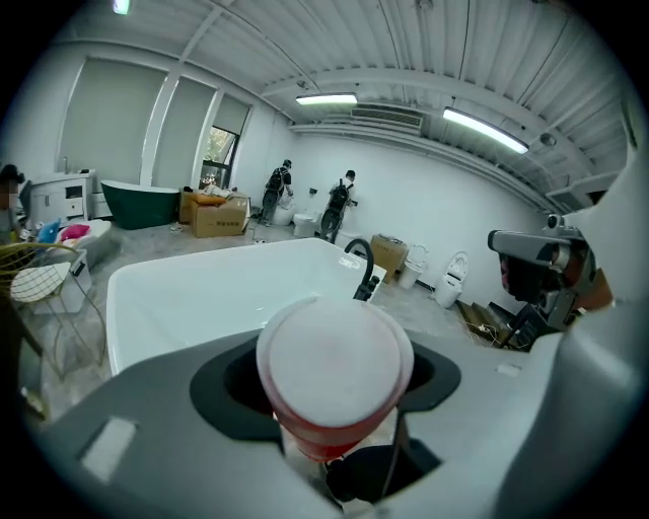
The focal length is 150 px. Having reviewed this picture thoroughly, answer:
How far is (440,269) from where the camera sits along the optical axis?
103.46 inches

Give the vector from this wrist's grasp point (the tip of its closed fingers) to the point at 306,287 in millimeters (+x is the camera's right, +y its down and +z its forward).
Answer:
(-191, 212, 1265)

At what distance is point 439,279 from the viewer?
8.708ft

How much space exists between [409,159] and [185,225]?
4.153 metres

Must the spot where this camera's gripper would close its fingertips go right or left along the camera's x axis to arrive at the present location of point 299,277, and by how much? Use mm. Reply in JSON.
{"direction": "left", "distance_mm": 238}

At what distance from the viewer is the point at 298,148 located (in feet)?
11.364

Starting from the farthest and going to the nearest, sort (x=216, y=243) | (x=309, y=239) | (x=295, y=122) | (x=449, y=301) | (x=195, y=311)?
1. (x=295, y=122)
2. (x=449, y=301)
3. (x=216, y=243)
4. (x=309, y=239)
5. (x=195, y=311)

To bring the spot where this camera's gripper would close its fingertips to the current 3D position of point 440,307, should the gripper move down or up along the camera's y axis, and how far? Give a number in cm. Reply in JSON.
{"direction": "down", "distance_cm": 79.3}

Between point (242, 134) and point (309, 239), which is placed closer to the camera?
point (309, 239)

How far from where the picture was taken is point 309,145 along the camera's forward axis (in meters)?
3.330

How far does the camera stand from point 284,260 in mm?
1097

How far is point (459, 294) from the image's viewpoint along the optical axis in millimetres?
2135

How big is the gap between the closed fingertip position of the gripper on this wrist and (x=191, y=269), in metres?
0.771

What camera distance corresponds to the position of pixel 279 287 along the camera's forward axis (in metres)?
1.091

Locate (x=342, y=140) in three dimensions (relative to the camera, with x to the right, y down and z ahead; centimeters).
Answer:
(35.1, -269.8, 298.4)

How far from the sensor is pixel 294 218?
3043 mm

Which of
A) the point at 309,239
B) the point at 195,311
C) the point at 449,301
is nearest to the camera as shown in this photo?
the point at 195,311

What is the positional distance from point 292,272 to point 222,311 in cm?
58.6

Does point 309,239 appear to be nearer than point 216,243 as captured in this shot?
Yes

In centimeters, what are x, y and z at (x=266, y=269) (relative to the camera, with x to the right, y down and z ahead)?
(-39.9, 7.1, 96.7)

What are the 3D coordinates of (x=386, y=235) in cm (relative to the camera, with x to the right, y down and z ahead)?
(114.3, -43.3, 279.2)

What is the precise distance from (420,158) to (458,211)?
1.264 meters

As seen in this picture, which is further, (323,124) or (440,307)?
(323,124)

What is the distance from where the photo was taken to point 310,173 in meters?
3.461

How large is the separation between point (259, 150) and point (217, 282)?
347.7 cm

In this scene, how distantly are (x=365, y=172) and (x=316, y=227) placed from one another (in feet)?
5.169

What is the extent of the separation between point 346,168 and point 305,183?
1.074 metres
